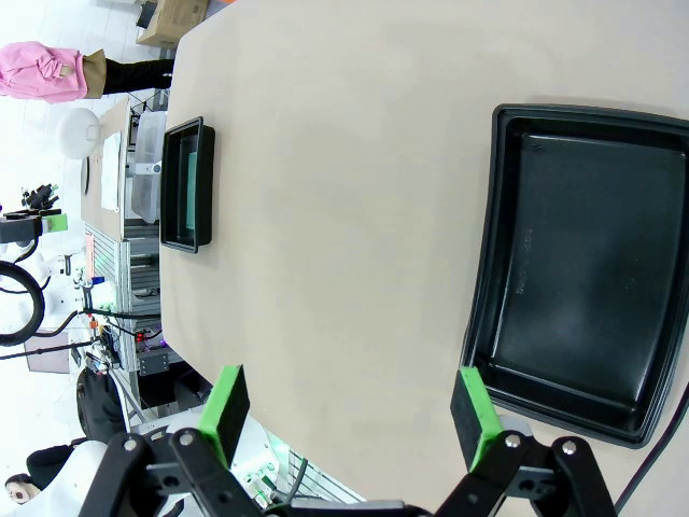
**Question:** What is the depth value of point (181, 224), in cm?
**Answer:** about 58.5 cm

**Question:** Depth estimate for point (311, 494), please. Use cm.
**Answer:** about 63.1 cm

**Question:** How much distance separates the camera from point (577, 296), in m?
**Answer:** about 0.216 m

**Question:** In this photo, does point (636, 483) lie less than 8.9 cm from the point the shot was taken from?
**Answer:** no

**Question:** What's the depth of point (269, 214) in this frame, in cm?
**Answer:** about 42.7 cm

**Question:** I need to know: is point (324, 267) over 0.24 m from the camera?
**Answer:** yes

